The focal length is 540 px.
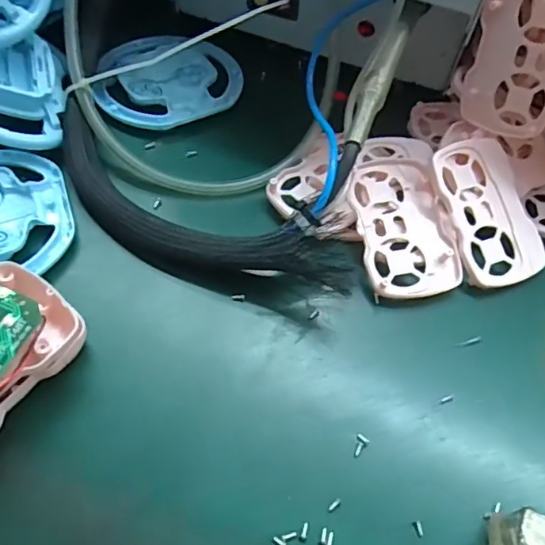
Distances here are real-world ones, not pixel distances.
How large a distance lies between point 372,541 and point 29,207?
0.837ft

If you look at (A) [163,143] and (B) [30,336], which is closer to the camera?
(B) [30,336]

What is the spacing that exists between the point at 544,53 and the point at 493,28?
3.2cm

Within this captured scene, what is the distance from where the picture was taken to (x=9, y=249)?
0.297 metres

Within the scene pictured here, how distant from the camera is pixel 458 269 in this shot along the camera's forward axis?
0.310 metres

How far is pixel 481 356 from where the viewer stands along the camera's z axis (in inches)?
11.39

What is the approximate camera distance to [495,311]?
0.999ft

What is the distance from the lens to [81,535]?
0.236 metres

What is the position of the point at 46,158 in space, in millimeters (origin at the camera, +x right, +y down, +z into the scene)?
(-140, -70, 334)

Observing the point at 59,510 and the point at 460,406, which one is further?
the point at 460,406

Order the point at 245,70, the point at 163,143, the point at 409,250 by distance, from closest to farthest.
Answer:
the point at 409,250 < the point at 163,143 < the point at 245,70

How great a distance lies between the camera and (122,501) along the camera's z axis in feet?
0.807

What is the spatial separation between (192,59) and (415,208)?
0.206 metres

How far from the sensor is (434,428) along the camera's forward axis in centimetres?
26.6

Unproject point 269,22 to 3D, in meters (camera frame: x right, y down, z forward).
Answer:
(-0.002, -0.184, 0.399)

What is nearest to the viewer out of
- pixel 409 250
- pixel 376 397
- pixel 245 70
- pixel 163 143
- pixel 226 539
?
pixel 226 539

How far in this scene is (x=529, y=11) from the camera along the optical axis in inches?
11.72

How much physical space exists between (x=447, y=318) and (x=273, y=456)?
0.124 meters

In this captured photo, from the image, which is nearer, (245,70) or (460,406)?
(460,406)

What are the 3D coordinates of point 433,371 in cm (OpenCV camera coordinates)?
(8.4, 5.2, 28.3)

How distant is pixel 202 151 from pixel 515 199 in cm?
19.8

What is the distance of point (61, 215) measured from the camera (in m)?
0.316

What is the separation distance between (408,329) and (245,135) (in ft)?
0.561
